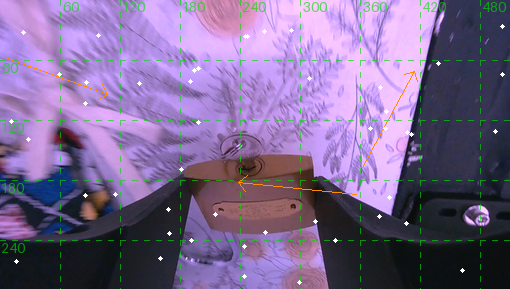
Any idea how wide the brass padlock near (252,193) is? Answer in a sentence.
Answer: The brass padlock near (252,193) is roughly 6.4 cm across.
